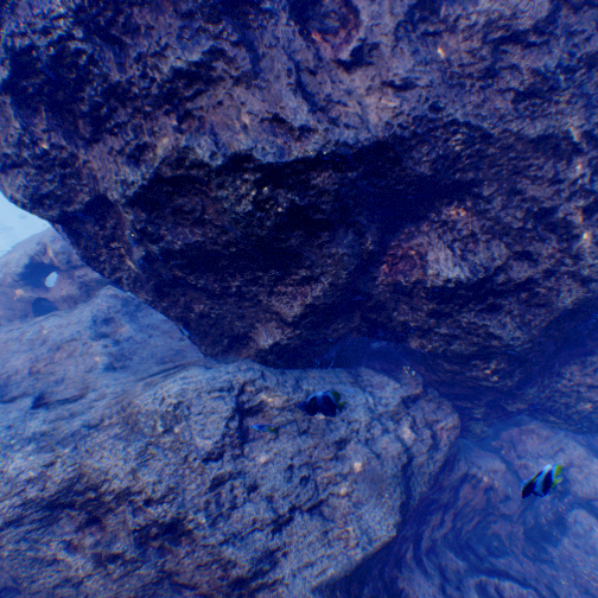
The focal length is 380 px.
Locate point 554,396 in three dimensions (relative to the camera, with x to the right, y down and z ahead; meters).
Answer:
(3.48, 1.32, 5.47)

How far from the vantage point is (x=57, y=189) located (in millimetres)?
3412

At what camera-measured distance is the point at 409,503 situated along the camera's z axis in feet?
15.4

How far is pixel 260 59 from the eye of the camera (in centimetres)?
310

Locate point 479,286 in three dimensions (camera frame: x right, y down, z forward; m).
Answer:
(1.78, -0.14, 3.85)

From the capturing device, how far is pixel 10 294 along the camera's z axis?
22.6 ft

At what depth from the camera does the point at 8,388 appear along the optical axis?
481 centimetres

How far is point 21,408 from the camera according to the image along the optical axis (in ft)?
14.3

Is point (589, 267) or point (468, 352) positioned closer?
point (589, 267)

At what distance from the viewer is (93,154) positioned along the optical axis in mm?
3197

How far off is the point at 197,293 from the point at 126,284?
2.96 ft

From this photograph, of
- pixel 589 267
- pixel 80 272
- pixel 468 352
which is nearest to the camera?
pixel 589 267

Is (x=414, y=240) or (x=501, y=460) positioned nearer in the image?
(x=414, y=240)

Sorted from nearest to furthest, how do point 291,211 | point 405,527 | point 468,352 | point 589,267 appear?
point 291,211 < point 589,267 < point 468,352 < point 405,527

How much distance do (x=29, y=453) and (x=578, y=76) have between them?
6.41 metres

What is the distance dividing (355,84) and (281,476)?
13.0 ft

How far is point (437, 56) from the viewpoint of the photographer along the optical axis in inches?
133

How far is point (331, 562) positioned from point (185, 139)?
4.30m

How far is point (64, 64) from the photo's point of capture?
9.59 feet

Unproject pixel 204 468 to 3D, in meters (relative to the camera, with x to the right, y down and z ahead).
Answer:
(-0.96, 1.69, 3.90)

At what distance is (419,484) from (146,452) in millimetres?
3326

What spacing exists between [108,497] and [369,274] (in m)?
3.48
